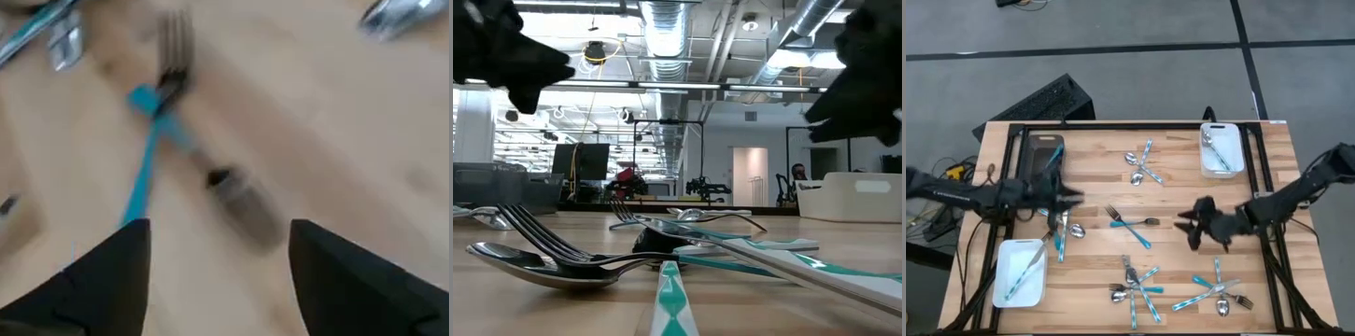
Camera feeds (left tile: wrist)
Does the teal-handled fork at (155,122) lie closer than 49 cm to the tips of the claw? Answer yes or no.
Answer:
yes
